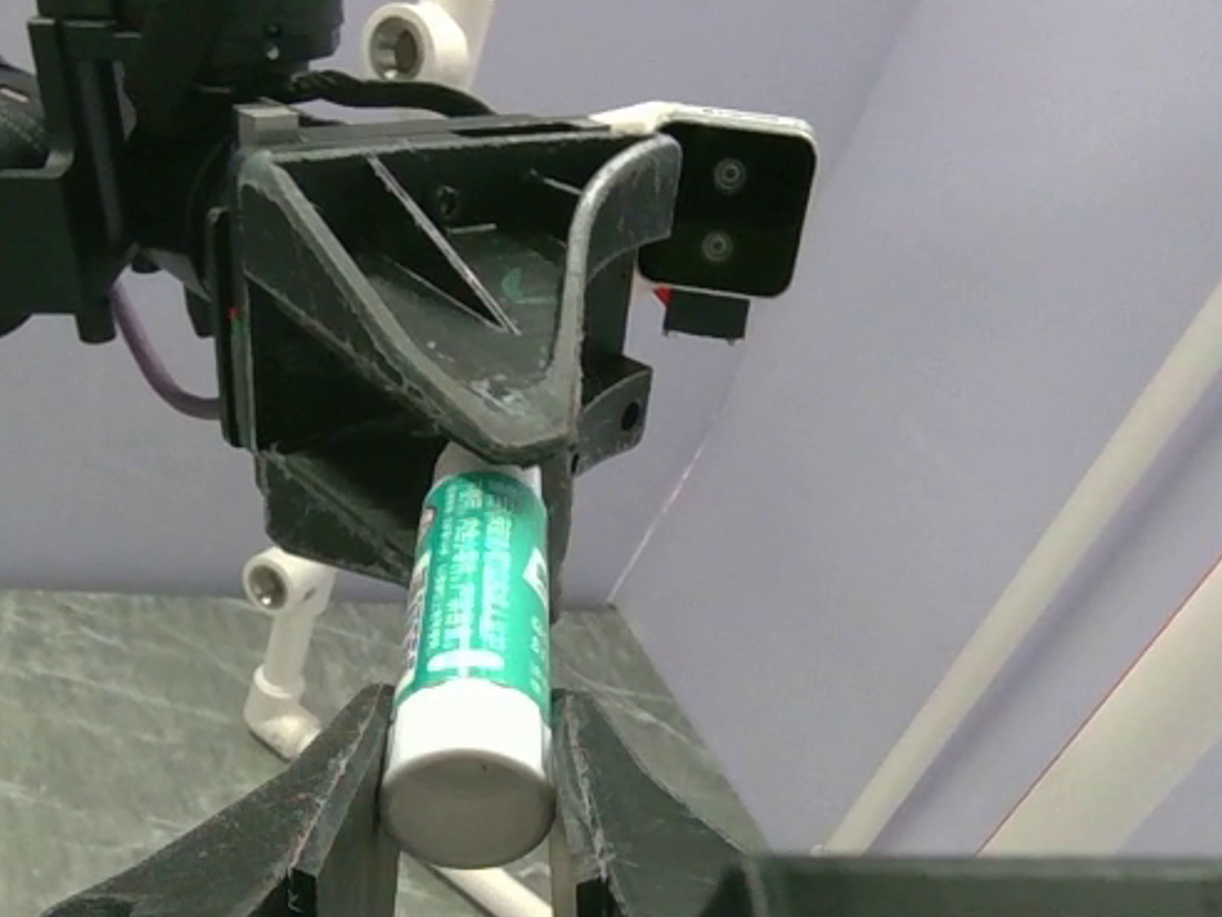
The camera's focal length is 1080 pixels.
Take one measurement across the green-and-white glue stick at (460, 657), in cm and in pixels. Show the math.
Real size ≈ 1.7 cm
Edge pixels: (406, 657), (547, 657)
Size in the image = 547 - 406 = 141 px
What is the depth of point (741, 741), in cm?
88.0
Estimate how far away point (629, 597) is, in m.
1.028
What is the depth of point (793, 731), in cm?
83.1
